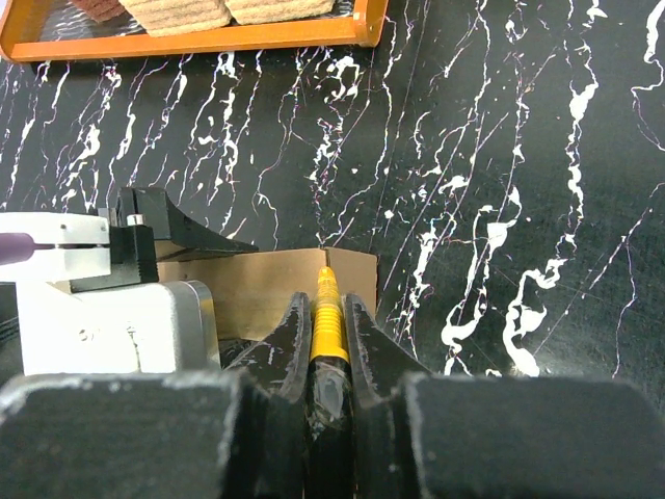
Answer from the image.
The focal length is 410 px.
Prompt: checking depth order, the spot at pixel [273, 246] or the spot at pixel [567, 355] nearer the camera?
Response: The spot at pixel [567, 355]

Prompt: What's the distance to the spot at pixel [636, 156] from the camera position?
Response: About 264 millimetres

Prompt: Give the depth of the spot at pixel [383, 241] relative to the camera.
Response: About 314 millimetres

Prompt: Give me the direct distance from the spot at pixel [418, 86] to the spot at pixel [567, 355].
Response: About 227 millimetres

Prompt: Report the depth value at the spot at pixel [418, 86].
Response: About 329 millimetres

